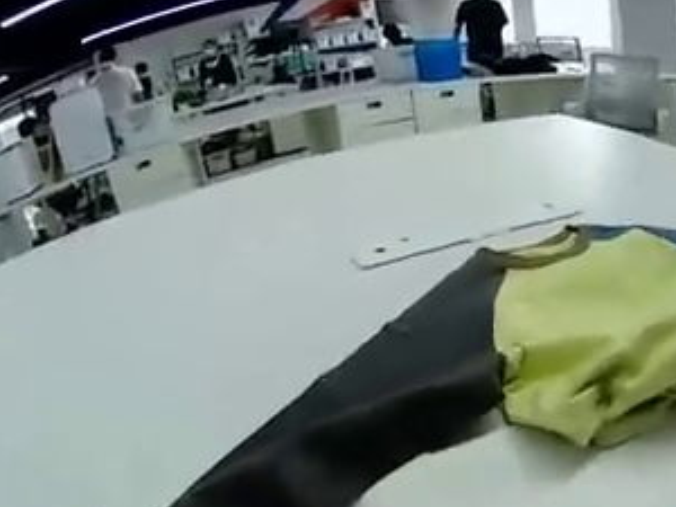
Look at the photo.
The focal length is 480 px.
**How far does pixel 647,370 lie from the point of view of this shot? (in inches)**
Approximately 8.7 inches

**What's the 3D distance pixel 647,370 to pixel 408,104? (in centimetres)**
Approximately 234.0 centimetres

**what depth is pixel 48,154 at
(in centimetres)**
Approximately 211.3 centimetres

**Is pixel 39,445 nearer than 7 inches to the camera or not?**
No

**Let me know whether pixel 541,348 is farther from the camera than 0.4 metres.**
No

